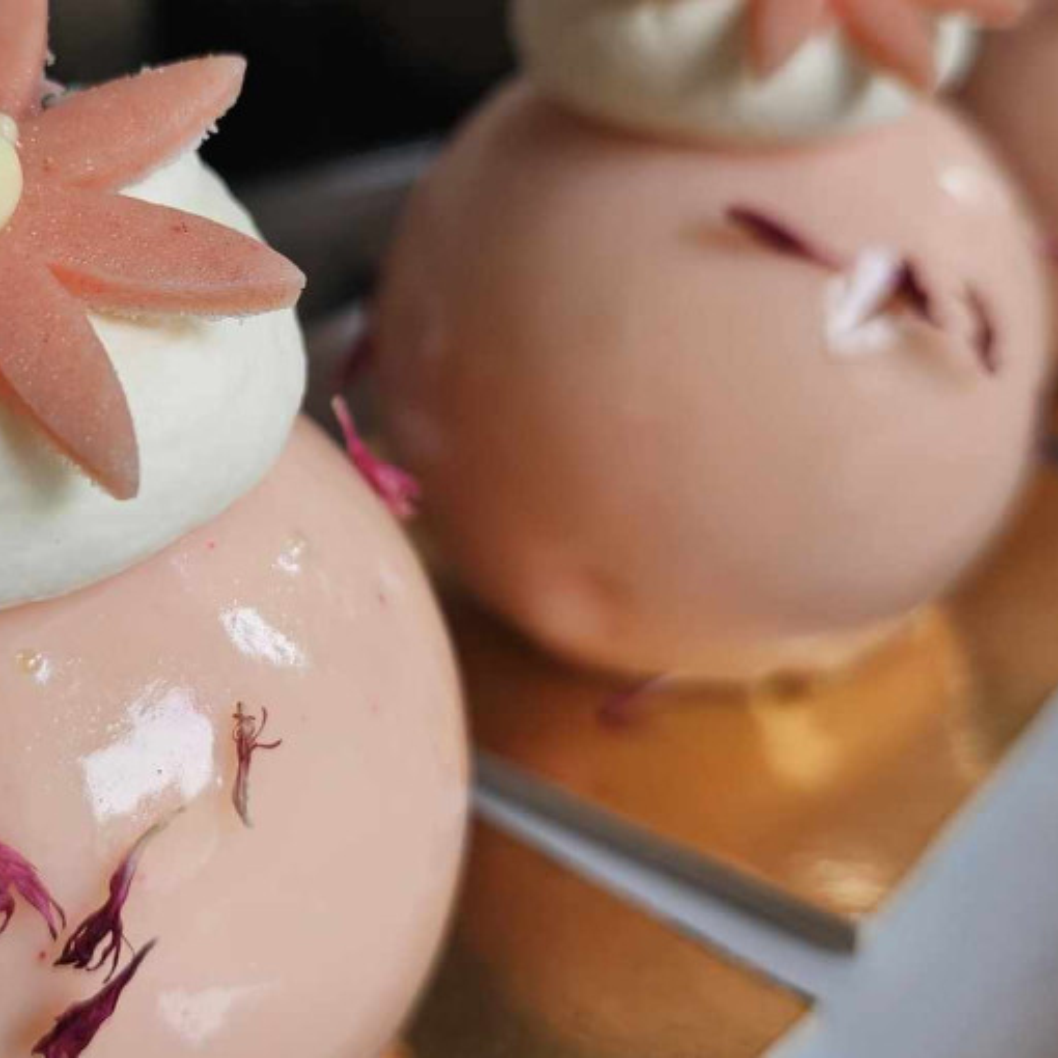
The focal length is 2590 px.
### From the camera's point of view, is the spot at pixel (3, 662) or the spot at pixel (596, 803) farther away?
Of the pair the spot at pixel (596, 803) and the spot at pixel (3, 662), the one farther out is the spot at pixel (596, 803).

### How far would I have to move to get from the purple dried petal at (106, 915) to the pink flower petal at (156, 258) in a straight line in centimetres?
The pink flower petal at (156, 258) lies at a distance from the purple dried petal at (106, 915) of about 4.2 centimeters.

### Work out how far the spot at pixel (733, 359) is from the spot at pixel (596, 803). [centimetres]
In the real scene, the spot at pixel (733, 359) and the spot at pixel (596, 803) are separated by 4.5 centimeters, point to point.

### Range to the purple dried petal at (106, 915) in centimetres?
The camera sees the purple dried petal at (106, 915) at a depth of 16.5 centimeters.

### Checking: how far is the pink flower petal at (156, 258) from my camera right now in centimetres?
Relative to the camera, the pink flower petal at (156, 258) sits at a depth of 16.3 centimeters.

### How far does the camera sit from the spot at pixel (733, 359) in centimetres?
The spot at pixel (733, 359) sits 21.9 centimeters from the camera.

